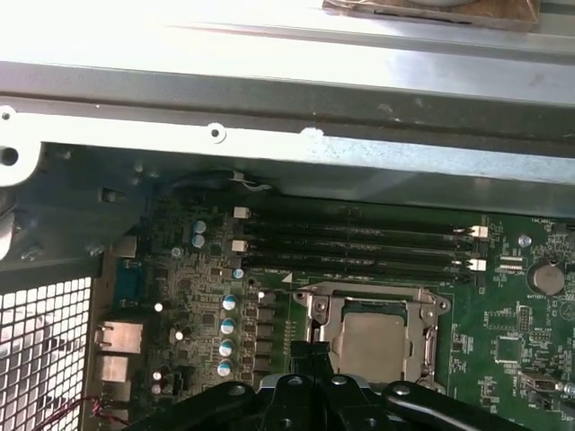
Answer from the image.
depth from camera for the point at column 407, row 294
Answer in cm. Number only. 23.0
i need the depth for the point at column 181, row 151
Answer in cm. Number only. 8.4
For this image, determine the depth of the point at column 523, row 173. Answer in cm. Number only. 8.5
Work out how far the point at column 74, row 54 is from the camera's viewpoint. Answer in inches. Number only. 10.2
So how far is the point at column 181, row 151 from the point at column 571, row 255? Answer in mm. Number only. 266
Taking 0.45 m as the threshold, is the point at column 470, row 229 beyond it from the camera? Nope
